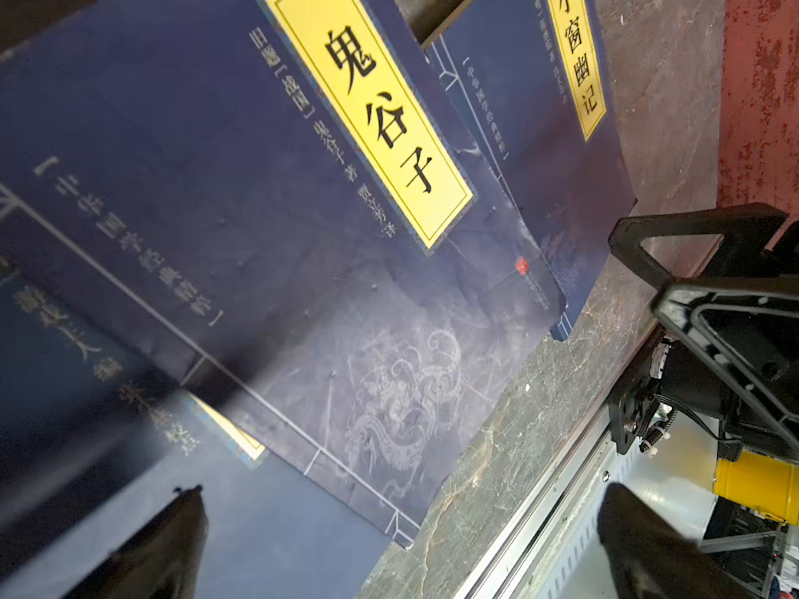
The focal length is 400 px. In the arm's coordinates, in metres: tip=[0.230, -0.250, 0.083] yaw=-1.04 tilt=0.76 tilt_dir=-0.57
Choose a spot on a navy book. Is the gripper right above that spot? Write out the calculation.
Navy book: pixel (515, 54)
Spot straight below the gripper: (305, 431)
Offset right in the image ≈ 0.122 m
Offset up in the image ≈ 0.136 m
Image right, in the arm's axes = (cos(yaw), sin(yaw)) = (cos(-1.04), sin(-1.04)) = (0.506, -0.862)
Image up, in the arm's axes = (-sin(yaw), cos(yaw)) = (0.862, 0.506)
Move = offset right * image right + offset up * image up = 0.122 * (0.506, -0.862) + 0.136 * (0.862, 0.506) = (0.179, -0.036) m
New position = tip + move = (0.230, -0.250) + (0.179, -0.036) = (0.409, -0.286) m
Distance to move = sqrt(0.179^2 + (-0.036)^2) = 0.183 m
Lined up (within 0.02 m)? 0.183 >= 0.02, so no
